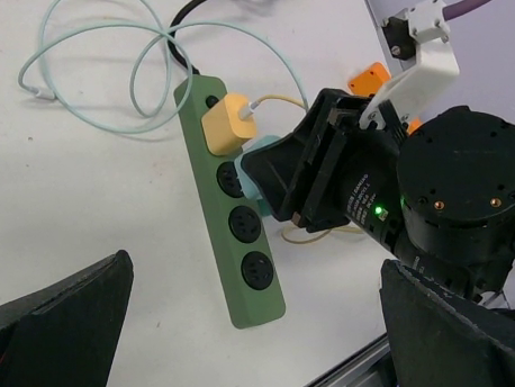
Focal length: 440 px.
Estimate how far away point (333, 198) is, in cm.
30.3
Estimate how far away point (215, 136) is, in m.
0.401
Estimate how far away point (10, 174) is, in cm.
32.5
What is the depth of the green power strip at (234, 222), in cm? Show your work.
Actual size ≈ 24.5 cm
Edges: (197, 75), (260, 323)
Size in the image = √((260 - 197)² + (323 - 75)²) = 256 px
Depth = focal length · actual size / size in the image = 440 · 24.5 / 256 = 42.1 cm
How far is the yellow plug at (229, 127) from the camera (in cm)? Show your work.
Actual size ≈ 4.4 cm
Edges: (220, 100), (236, 148)
Size in the image = √((236 - 220)² + (148 - 100)²) = 51 px
Depth = focal length · actual size / size in the image = 440 · 4.4 / 51 = 38.0 cm
